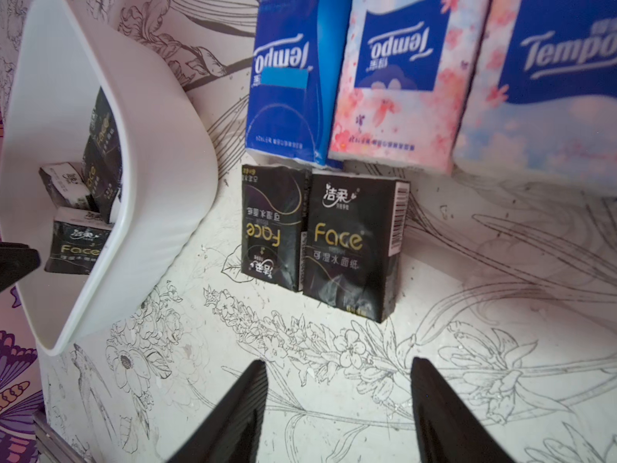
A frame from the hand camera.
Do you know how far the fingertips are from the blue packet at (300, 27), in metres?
0.137
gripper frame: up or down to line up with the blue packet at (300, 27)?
up
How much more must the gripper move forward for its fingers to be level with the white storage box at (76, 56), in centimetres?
17.3
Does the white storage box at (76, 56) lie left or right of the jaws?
left
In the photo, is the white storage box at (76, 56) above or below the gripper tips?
above
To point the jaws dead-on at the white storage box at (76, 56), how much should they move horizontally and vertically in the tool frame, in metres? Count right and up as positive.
[-0.208, 0.108]
